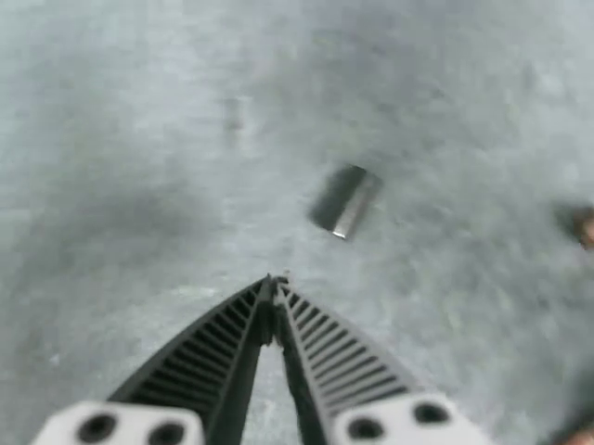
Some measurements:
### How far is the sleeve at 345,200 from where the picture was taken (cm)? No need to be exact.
The depth is 21 centimetres.

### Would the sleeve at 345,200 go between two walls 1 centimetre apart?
No.

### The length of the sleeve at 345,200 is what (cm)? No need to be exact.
Estimated 4 centimetres.

